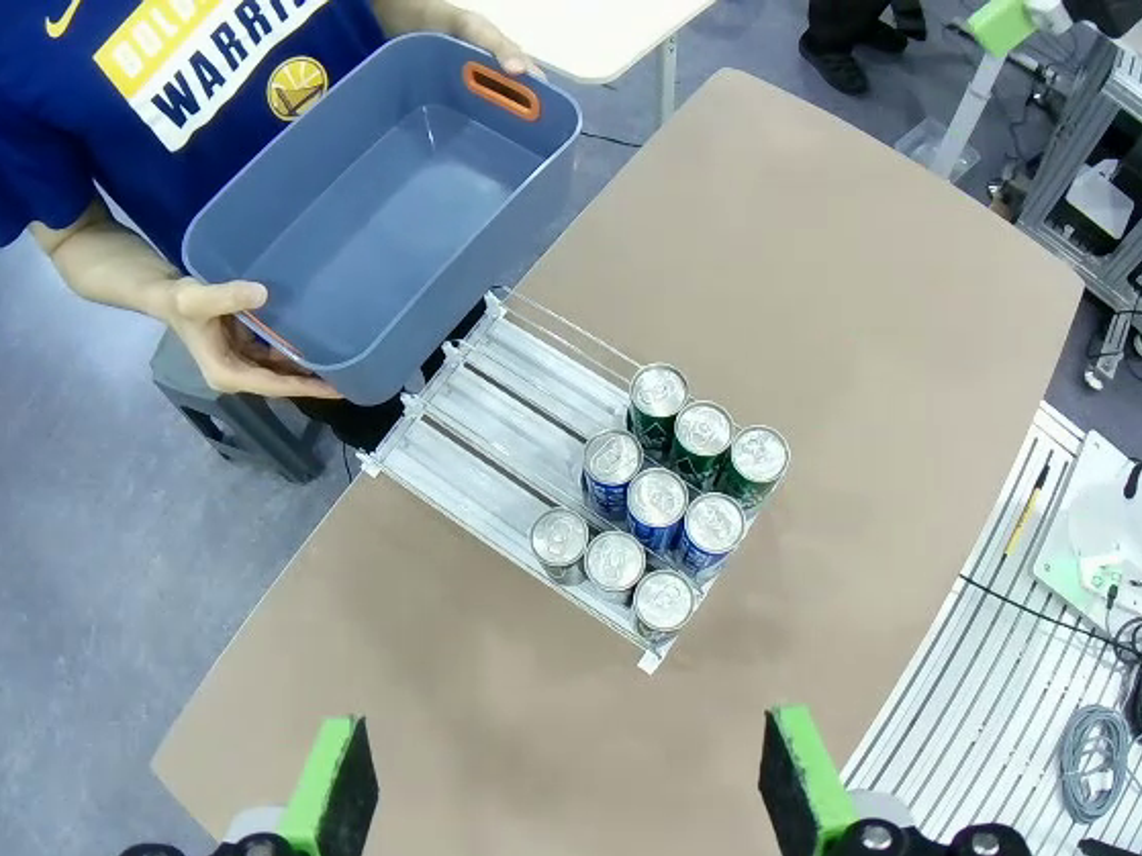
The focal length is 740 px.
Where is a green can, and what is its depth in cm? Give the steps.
Location: (703, 428)
Opposite edges: (675, 431), (727, 455)
Apparent span = √((727 - 675)² + (455 - 431)²) = 57 px
Real span ≈ 4.9 cm
Distance from the camera = focal length · real span / apparent span = 740 · 4.9 / 57 = 63.6 cm
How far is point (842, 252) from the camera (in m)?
0.823
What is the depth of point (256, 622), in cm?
75.4
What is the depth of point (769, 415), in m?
0.772
